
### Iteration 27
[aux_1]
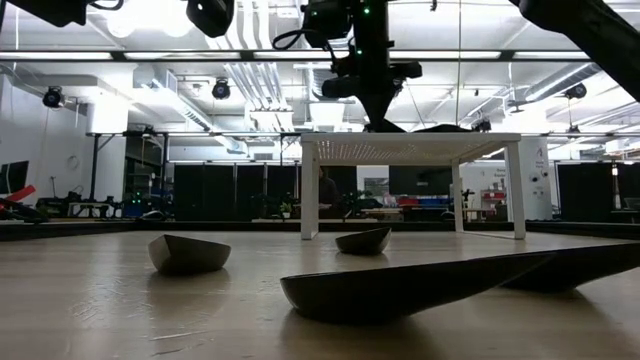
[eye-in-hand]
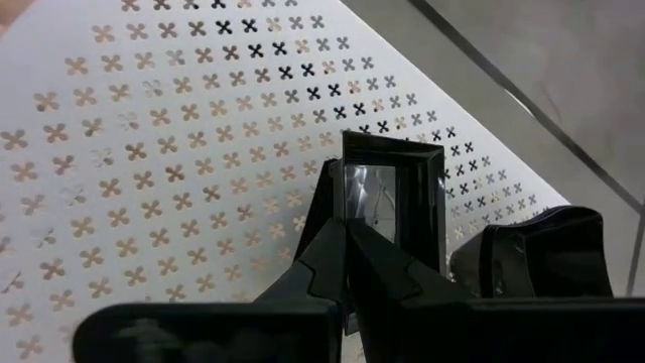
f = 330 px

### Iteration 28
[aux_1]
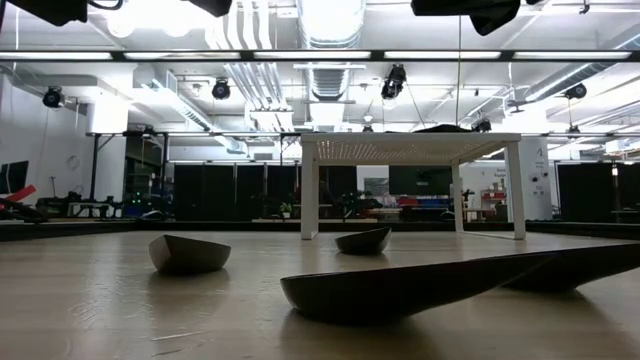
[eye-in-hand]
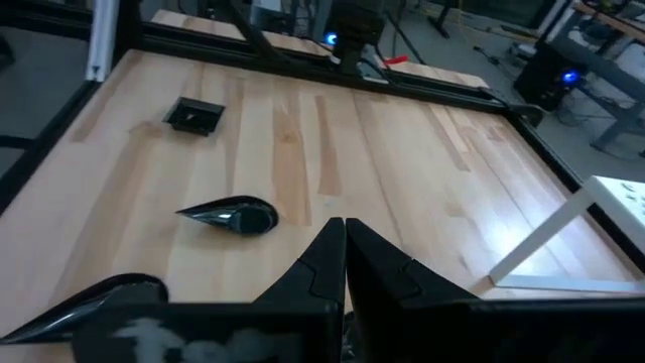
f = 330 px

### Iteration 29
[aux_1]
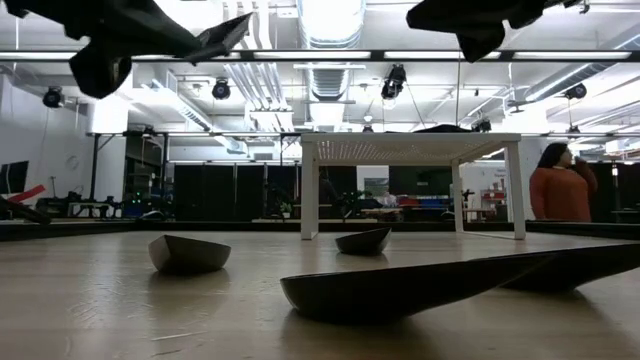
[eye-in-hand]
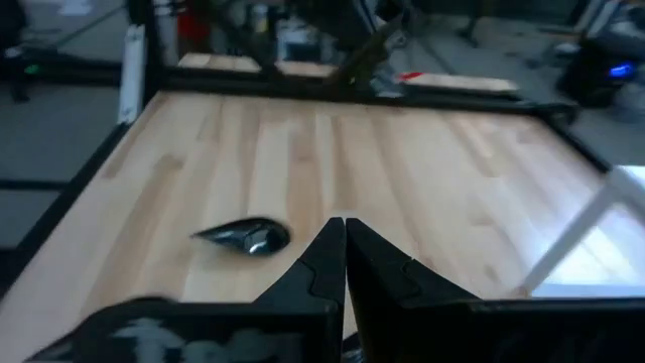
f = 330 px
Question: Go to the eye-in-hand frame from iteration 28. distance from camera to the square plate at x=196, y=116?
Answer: ~41.9 cm

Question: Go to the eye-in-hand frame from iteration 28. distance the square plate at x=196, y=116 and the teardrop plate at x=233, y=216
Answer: ~17.2 cm

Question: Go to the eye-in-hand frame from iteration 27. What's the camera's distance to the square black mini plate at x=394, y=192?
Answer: ~13.4 cm

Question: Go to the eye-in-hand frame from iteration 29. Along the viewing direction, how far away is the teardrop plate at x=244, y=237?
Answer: ~32.4 cm

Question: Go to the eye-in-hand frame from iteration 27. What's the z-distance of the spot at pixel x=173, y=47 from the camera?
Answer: ~13.1 cm

